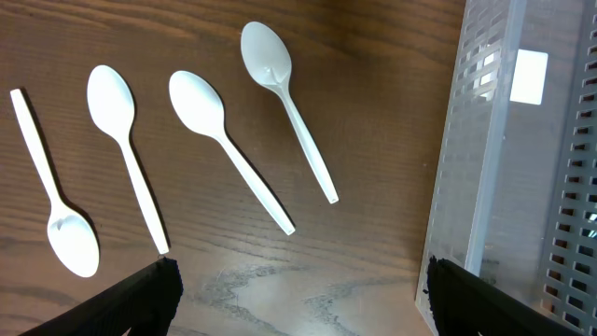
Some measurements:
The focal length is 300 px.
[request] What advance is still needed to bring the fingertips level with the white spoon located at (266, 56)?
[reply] 20.0cm.
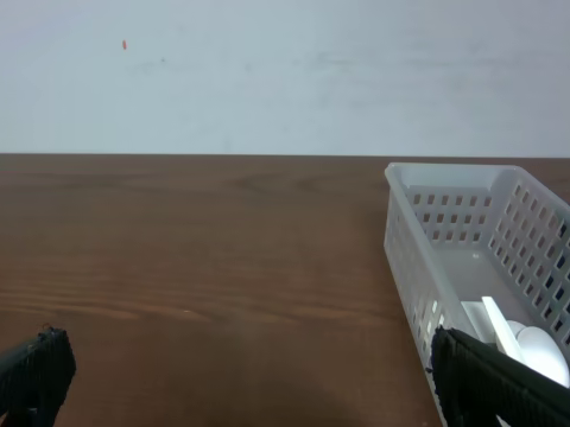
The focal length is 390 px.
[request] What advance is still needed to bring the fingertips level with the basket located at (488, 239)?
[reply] 26.5cm.
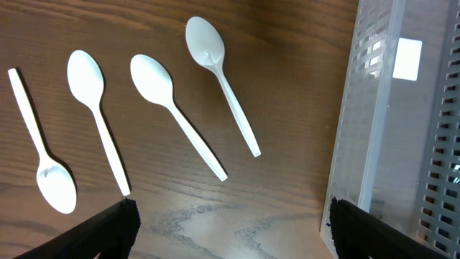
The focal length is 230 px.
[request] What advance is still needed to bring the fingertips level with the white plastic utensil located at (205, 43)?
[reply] 20.1cm.
